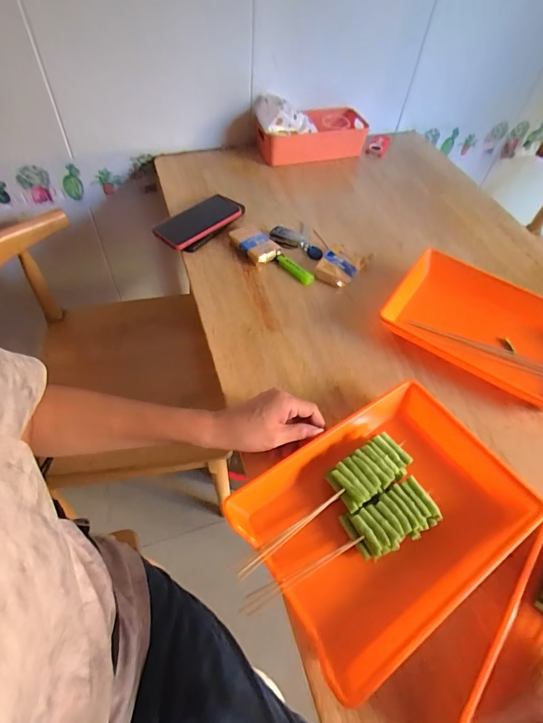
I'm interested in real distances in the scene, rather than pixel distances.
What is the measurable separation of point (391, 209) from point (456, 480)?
55.4cm

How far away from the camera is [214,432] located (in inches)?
17.01

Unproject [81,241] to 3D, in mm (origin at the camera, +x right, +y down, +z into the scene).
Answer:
(-405, -257, 856)

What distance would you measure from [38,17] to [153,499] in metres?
1.03

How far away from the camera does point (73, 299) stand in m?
0.94

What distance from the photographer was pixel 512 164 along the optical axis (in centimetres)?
114.7

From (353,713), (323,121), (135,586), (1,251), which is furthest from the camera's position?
(323,121)

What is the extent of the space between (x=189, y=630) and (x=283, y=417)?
30.7cm

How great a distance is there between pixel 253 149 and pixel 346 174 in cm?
20.3

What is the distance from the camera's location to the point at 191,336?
97.9 cm

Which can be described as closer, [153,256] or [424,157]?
[424,157]

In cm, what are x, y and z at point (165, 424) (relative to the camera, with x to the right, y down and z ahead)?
(-11.5, 6.8, 43.4)

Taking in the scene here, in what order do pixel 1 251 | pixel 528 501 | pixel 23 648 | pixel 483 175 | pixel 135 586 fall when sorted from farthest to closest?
pixel 483 175 > pixel 1 251 > pixel 135 586 > pixel 528 501 > pixel 23 648

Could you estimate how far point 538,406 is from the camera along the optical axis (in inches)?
21.32

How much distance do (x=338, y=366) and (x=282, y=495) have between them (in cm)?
19.9

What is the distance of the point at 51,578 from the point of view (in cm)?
27.3

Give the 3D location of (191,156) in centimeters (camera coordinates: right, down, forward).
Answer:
(-16.2, -41.9, 81.8)

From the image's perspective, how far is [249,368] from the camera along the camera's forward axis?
56.3 cm

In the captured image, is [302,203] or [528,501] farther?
[302,203]

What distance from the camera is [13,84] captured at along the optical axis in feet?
2.02

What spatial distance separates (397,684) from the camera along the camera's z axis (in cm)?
37.4

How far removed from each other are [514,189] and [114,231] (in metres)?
1.12

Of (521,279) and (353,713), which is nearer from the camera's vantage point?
(353,713)
